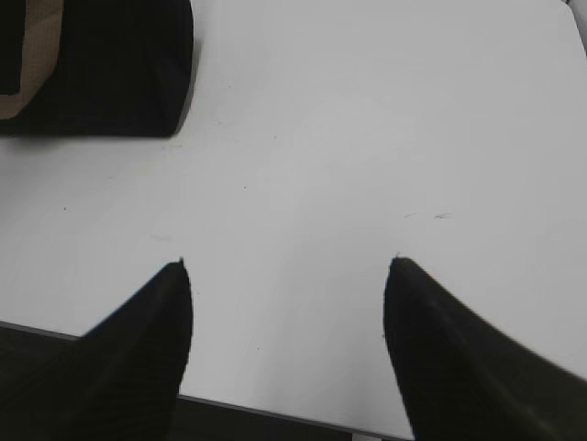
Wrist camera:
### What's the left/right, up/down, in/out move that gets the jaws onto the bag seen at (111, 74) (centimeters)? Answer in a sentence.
In the end effector's own frame, reaching the bag seen at (111, 74) takes a move of 14.4 cm left, 1.5 cm up and 29.1 cm forward.

